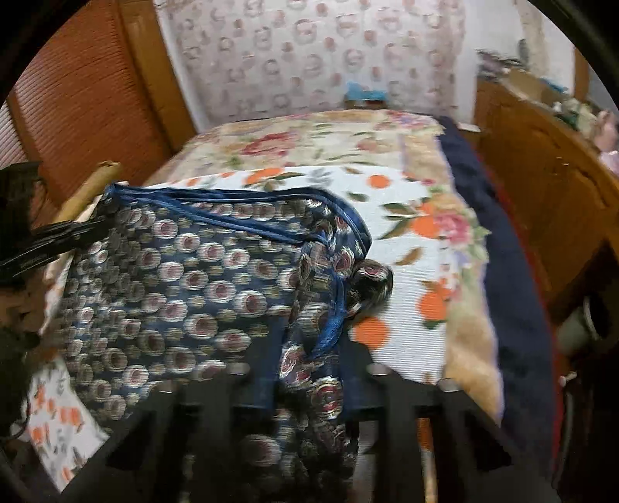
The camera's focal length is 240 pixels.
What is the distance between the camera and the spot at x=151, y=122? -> It's 966mm away.
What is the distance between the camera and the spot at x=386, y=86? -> It's 1429mm away.
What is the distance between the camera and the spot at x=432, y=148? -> It's 841mm away.
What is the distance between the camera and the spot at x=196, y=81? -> It's 1561mm away.
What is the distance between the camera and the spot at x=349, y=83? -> It's 1488mm away.
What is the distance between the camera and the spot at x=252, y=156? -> It's 985mm away.
